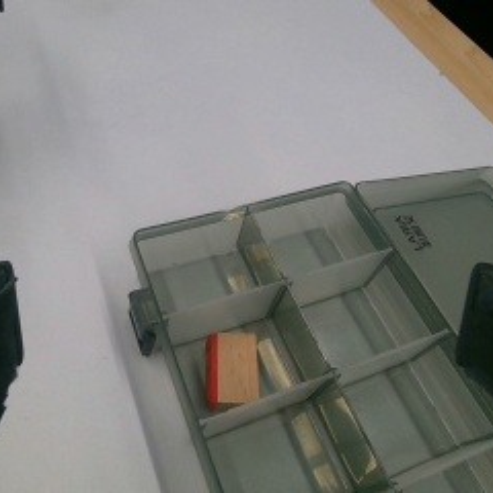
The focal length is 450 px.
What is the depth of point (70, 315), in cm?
24.2
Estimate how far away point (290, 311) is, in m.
0.221
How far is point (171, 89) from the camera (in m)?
0.352
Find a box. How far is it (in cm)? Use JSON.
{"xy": [327, 268], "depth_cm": 22.3}
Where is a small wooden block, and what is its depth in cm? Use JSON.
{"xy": [231, 348], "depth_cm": 22.2}
